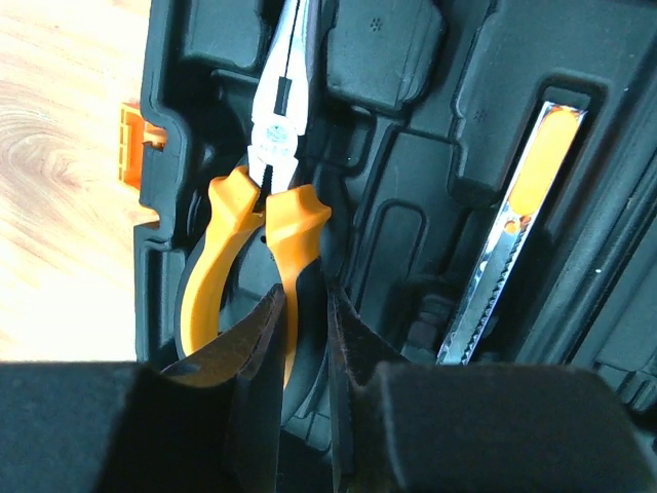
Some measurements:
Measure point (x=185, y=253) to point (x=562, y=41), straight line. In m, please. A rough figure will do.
0.14 m
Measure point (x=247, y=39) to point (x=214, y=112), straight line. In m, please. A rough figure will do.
0.03 m
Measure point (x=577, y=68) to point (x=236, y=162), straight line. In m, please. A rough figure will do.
0.11 m
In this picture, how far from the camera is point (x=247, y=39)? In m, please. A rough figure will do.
0.12 m
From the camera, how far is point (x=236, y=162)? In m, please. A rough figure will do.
0.15 m
